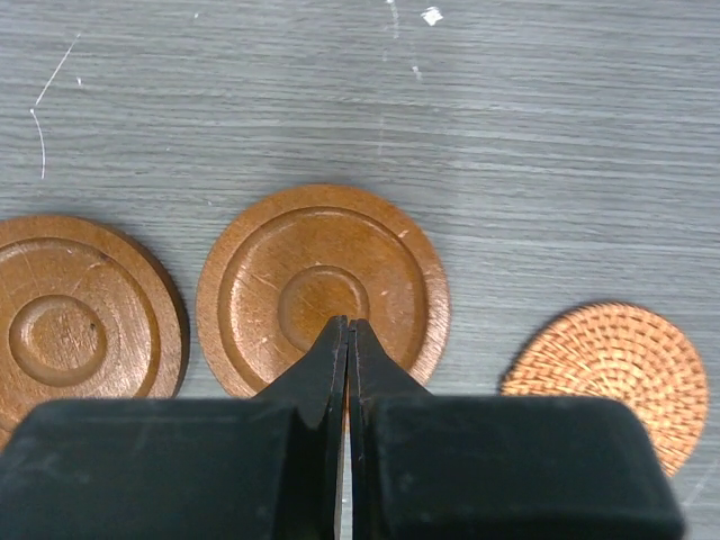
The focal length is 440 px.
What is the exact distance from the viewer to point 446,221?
7.84 inches

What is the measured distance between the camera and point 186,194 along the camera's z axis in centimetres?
19.3

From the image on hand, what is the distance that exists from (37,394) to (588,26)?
0.954ft

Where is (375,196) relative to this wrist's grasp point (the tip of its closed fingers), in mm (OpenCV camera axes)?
(11, -51, 37)

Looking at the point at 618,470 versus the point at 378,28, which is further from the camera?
the point at 378,28

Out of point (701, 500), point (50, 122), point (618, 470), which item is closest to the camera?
point (618, 470)

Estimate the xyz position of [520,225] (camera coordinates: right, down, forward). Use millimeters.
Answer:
(76, -23, 201)

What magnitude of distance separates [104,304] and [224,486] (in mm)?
187

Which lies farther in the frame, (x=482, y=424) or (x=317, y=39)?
(x=317, y=39)

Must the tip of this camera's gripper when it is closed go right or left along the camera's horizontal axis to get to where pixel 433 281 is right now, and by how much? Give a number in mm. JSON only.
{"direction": "right", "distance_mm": 37}

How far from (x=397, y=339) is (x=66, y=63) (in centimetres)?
18.4

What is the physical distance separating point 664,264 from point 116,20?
268 millimetres

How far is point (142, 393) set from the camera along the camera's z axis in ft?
0.631

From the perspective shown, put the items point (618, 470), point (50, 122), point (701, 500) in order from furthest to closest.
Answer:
point (701, 500)
point (50, 122)
point (618, 470)

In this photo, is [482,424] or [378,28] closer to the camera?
[482,424]

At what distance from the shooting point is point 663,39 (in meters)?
0.195

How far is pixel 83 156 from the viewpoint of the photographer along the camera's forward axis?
189mm

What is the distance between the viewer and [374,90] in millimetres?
192

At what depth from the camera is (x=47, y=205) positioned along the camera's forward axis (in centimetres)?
19.0

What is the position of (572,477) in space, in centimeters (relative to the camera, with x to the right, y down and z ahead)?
(1.5, 1.4, 3.0)

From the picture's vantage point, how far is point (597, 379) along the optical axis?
20.4 centimetres

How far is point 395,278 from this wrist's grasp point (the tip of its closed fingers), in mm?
50

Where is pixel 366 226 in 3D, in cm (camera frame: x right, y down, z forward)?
(0.5, -2.1, 18.8)

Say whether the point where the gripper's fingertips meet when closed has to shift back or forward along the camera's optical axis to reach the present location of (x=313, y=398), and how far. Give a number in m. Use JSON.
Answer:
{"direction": "back", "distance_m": 0.069}

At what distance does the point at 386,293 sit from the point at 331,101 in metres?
0.086

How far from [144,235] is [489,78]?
0.167 m

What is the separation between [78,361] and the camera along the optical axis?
192mm
